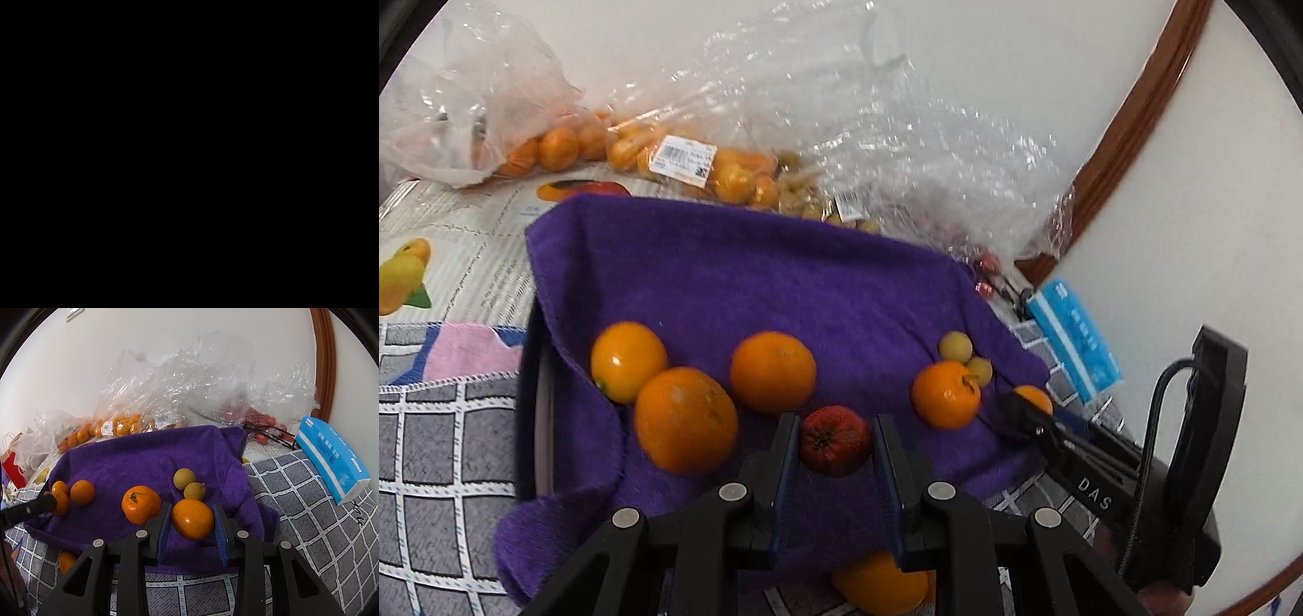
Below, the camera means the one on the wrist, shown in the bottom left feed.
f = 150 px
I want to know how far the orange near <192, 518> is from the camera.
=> That's 0.099m.
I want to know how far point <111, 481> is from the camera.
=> That's 0.205m.
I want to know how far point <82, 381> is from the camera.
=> That's 0.305m.
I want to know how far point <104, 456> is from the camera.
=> That's 0.249m.
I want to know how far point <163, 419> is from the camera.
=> That's 0.286m.
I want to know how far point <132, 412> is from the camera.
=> That's 0.319m.
